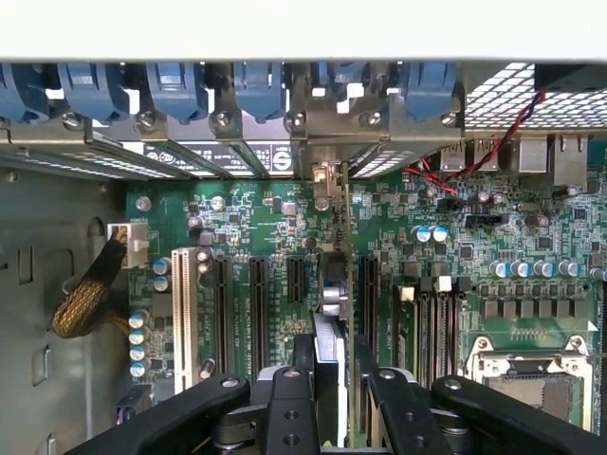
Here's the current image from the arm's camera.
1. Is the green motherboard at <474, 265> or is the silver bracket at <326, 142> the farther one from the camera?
the green motherboard
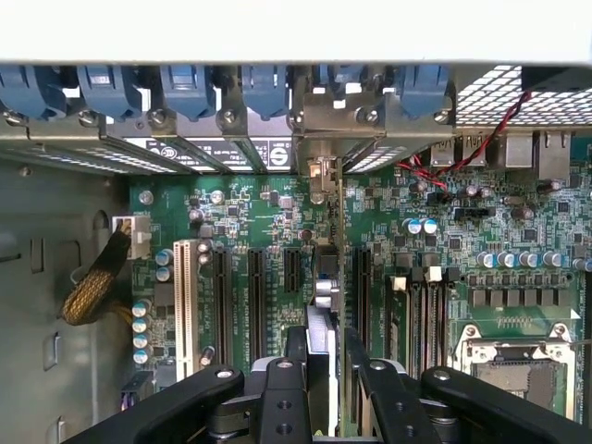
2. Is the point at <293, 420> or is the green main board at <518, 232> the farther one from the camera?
the green main board at <518, 232>
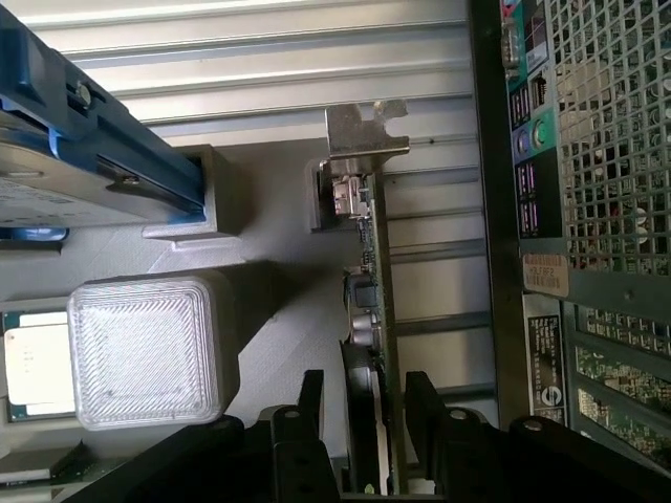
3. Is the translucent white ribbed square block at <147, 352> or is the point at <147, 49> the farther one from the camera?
the point at <147, 49>
